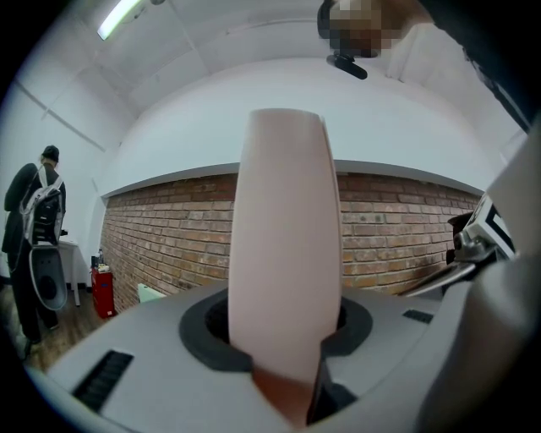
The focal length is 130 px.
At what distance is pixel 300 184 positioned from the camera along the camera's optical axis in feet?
0.224

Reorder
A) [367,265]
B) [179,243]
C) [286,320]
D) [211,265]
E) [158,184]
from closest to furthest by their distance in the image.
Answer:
1. [286,320]
2. [367,265]
3. [211,265]
4. [179,243]
5. [158,184]

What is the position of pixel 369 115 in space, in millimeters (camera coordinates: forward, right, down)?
(524, 566, -588)

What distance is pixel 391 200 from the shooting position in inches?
21.07

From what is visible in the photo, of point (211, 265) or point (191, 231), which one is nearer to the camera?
point (211, 265)

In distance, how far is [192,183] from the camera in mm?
752

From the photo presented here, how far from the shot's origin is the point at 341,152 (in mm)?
490

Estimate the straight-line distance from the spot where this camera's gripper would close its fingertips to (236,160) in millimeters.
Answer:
579

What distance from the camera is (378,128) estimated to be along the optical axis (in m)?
0.496

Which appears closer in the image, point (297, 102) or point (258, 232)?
point (258, 232)

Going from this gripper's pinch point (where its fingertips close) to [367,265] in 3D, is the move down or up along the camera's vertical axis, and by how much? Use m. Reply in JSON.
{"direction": "down", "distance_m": 0.180}

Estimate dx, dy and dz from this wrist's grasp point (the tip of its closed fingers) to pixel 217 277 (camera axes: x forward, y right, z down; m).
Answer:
(0.464, -0.288, 0.261)

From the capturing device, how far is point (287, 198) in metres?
0.067

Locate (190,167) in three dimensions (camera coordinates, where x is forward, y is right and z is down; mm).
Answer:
(607, -456, -262)

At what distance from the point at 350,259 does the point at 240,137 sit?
806 mm

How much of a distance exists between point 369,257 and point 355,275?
0.353 ft

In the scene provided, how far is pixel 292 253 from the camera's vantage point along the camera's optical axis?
0.062 m

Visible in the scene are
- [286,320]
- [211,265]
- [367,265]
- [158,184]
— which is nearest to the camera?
[286,320]

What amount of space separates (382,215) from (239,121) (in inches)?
36.89

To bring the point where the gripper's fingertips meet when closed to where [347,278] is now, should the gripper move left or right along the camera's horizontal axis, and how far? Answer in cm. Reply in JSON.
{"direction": "right", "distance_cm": 31.9}

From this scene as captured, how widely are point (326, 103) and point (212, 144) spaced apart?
715mm

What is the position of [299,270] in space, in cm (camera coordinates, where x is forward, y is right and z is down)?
(6.0, 1.3, 2.7)

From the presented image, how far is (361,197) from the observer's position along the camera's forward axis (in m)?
0.567

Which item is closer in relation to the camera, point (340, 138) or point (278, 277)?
point (278, 277)

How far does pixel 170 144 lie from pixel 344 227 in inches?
49.58

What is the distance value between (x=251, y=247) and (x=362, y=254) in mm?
629

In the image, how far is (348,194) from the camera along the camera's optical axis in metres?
0.581
